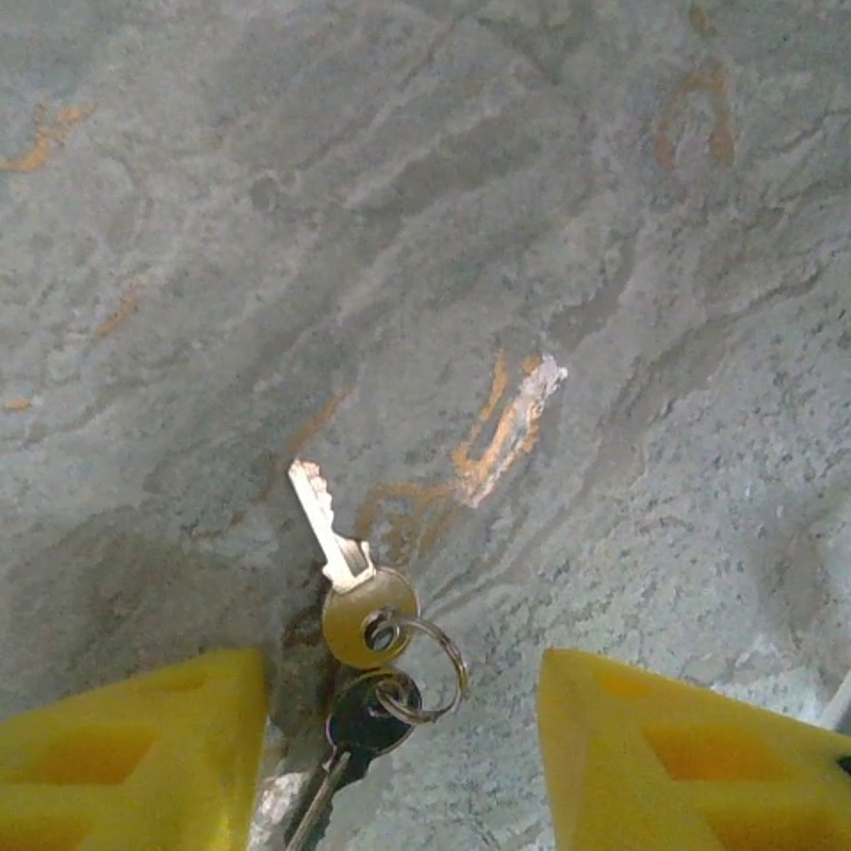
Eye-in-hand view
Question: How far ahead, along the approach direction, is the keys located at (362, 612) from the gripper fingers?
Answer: I'd say 7 mm.

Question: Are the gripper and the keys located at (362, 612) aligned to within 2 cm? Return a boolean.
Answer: true

